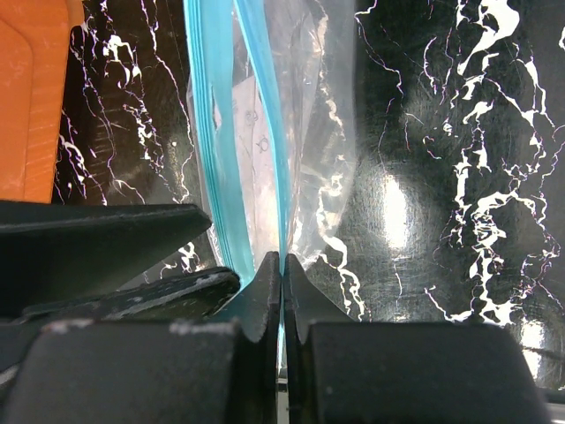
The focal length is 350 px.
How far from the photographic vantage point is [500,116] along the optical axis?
0.26 meters

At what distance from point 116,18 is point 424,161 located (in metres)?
0.30

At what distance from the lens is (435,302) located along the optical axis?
0.34 m

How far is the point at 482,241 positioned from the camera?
30.5 centimetres

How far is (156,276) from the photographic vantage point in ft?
1.39

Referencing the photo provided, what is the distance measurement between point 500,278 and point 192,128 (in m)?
0.32

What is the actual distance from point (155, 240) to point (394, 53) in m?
0.23

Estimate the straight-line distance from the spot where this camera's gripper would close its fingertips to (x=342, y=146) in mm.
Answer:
180

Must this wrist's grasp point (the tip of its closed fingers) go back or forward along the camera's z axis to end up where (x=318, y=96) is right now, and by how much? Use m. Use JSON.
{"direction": "forward", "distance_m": 0.142}

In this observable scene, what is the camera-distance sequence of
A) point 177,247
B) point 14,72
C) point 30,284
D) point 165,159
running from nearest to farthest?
point 30,284, point 177,247, point 14,72, point 165,159

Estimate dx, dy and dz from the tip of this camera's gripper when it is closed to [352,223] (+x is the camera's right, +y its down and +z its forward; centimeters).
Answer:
(6.5, -1.2, 18.0)

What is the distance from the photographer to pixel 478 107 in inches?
10.42

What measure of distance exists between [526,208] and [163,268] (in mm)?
376

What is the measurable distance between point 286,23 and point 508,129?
192 millimetres

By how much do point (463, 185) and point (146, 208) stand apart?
0.26 meters

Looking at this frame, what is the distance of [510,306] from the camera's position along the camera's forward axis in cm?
32.2

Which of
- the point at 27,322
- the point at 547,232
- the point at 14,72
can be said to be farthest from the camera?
the point at 547,232

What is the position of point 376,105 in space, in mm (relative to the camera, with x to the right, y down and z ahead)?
(74, -90, 282)

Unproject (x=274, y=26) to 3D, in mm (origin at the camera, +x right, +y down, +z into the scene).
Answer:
(-9, -150, 272)

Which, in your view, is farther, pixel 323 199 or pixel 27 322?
pixel 323 199

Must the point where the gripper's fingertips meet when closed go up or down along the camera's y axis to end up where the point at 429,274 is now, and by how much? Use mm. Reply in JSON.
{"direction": "down", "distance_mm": 37}

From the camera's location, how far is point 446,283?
33.0cm

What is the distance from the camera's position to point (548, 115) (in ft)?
0.84

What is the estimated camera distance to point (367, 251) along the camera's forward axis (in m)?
0.34

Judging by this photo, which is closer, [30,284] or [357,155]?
[30,284]

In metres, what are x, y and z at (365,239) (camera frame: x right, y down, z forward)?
(0.076, 0.023, 0.333)

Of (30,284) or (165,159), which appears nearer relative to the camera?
(30,284)
